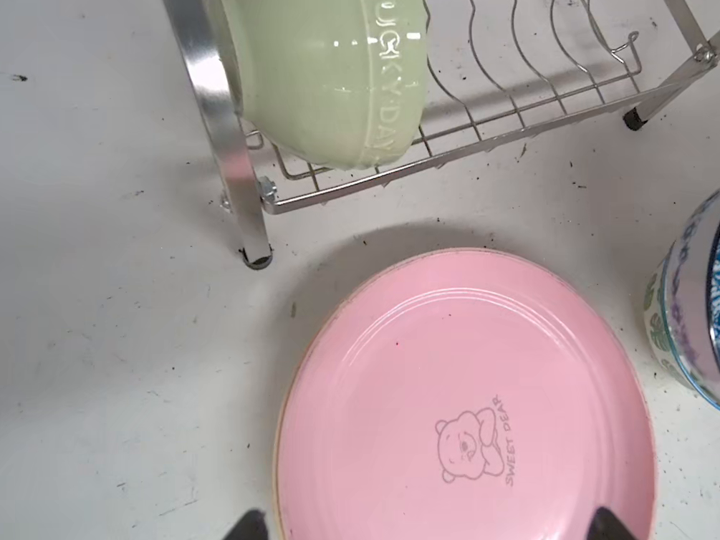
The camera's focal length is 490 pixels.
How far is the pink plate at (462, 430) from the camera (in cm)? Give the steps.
Physical size ~ 20.1 cm
Edge pixels: (276, 470), (654, 470)
Size in pixels = 654 - 276 = 378 px
Depth = focal length * physical size / size in pixels = 490 * 20.1 / 378 = 26.1 cm
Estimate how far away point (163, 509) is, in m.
0.238
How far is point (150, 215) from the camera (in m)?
0.271
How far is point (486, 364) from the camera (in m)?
0.283
